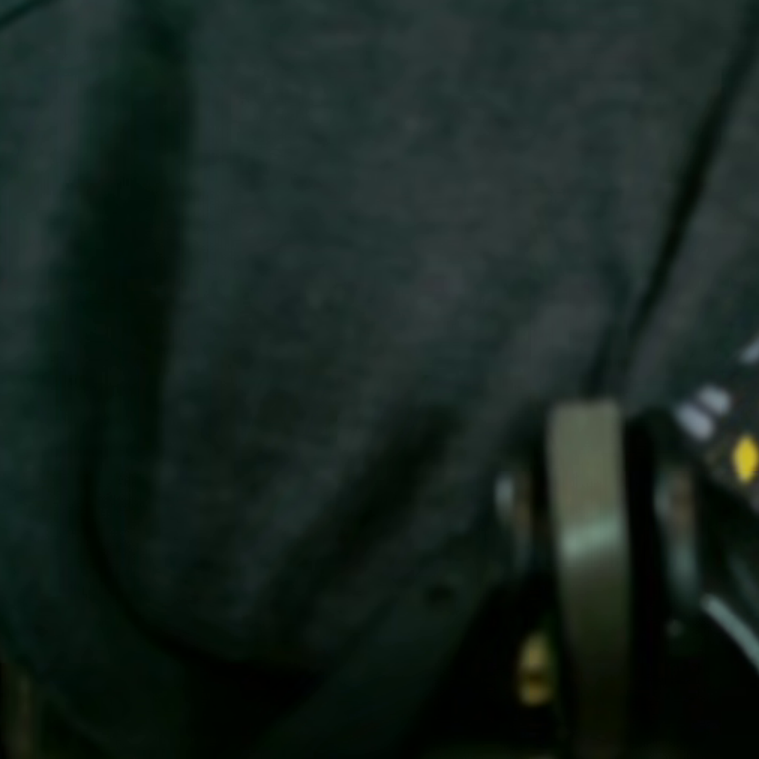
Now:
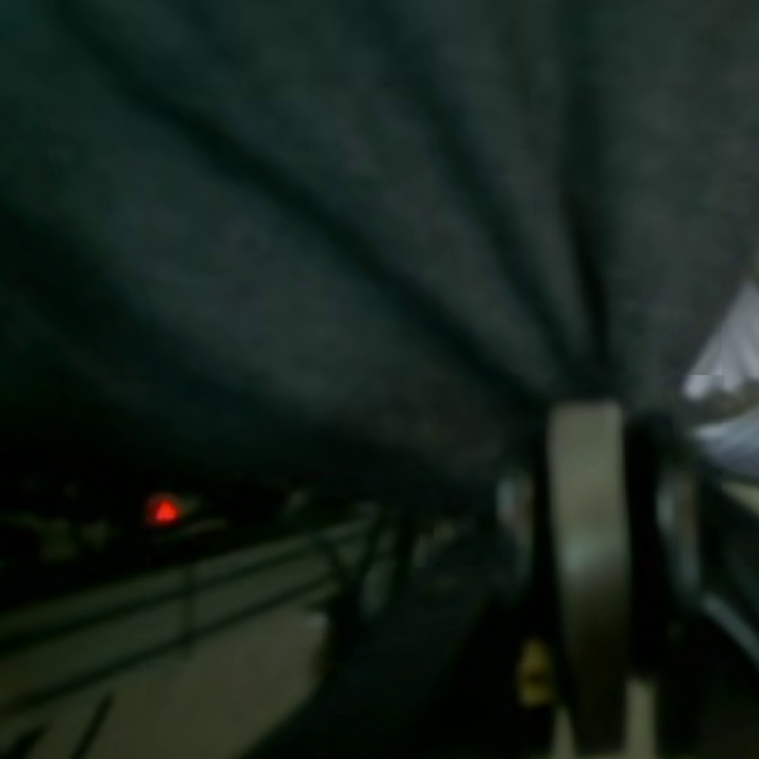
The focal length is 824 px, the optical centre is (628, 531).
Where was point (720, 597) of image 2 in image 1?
on the gripper
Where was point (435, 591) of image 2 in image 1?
on the gripper
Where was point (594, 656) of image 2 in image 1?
on the gripper
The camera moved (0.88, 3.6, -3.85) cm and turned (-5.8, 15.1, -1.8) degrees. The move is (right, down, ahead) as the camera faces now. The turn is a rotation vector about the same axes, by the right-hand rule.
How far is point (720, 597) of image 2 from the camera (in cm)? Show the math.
In image 1: it moves with the camera, so can't triangulate
Depth ~ 8.5 cm
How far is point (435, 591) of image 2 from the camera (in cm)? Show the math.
In image 1: it moves with the camera, so can't triangulate
Depth ~ 8.7 cm
